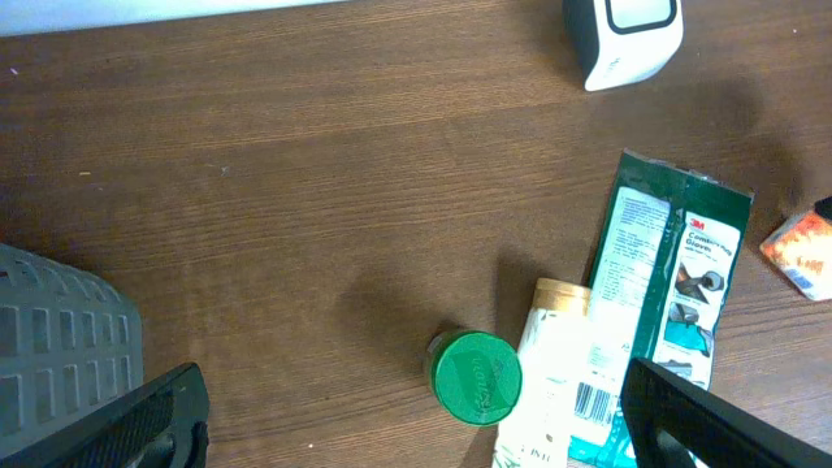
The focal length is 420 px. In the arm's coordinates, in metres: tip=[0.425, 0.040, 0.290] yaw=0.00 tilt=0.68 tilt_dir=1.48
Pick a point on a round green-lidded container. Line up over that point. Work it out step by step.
Round green-lidded container: at (472, 364)
Going straight down, the gripper lands at: (392, 342)
Gap right in the picture ≈ 0.057 m
Gap up in the picture ≈ -0.013 m
Picture right, in the arm's axes = (cos(yaw), sin(yaw)) = (cos(0.00), sin(0.00)) = (1.000, 0.000)
Picture up, in the arm's axes = (-sin(yaw), cos(yaw)) = (0.000, 1.000)
Move = gap right × picture right + gap up × picture up = 0.057 × (1.000, 0.000) + (-0.013) × (0.000, 1.000) = (0.057, -0.013) m
Goal = tip + move = (0.425, 0.040) + (0.057, -0.013) = (0.482, 0.027) m
Distance to move = √(0.057² + (-0.013)²) = 0.058 m
Already lined up (within 0.02 m)? 0.058 ≥ 0.02, so no
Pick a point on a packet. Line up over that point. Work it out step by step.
Packet: at (677, 215)
Going straight down, the gripper lands at: (392, 342)
Gap right in the picture ≈ 0.284 m
Gap up in the picture ≈ 0.124 m
Picture right, in the arm's axes = (cos(yaw), sin(yaw)) = (cos(0.00), sin(0.00)) = (1.000, 0.000)
Picture up, in the arm's axes = (-sin(yaw), cos(yaw)) = (0.000, 1.000)
Move = gap right × picture right + gap up × picture up = 0.284 × (1.000, 0.000) + 0.124 × (0.000, 1.000) = (0.284, 0.124) m
Goal = tip + move = (0.425, 0.040) + (0.284, 0.124) = (0.709, 0.164) m
Distance to move = √(0.284² + 0.124²) = 0.310 m
Already lined up (within 0.02 m)? 0.310 ≥ 0.02, so no
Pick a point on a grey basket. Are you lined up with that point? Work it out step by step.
Grey basket: at (70, 323)
Going straight down, the gripper lands at: (392, 342)
Gap right in the picture ≈ -0.201 m
Gap up in the picture ≈ 0.014 m
Picture right, in the arm's axes = (cos(yaw), sin(yaw)) = (cos(0.00), sin(0.00)) = (1.000, 0.000)
Picture up, in the arm's axes = (-sin(yaw), cos(yaw)) = (0.000, 1.000)
Move = gap right × picture right + gap up × picture up = -0.201 × (1.000, 0.000) + 0.014 × (0.000, 1.000) = (-0.201, 0.014) m
Goal = tip + move = (0.425, 0.040) + (-0.201, 0.014) = (0.224, 0.054) m
Distance to move = √((-0.201)² + 0.014²) = 0.201 m
Lined up (within 0.02 m)? 0.201 ≥ 0.02, so no
